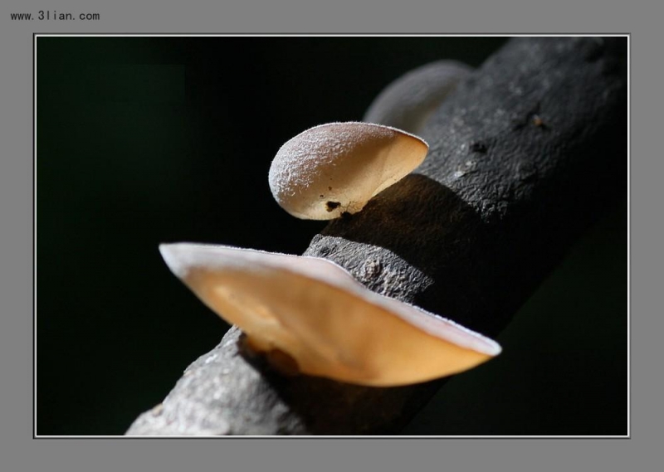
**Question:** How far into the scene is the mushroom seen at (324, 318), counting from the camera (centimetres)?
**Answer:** 13.0

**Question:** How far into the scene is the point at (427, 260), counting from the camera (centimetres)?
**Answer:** 15.7

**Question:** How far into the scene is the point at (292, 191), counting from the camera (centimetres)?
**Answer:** 16.2

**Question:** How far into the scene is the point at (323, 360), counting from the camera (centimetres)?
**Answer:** 13.5

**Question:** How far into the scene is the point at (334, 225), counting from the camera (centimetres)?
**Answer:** 16.6

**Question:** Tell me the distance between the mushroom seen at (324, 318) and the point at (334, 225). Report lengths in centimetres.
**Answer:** 3.9

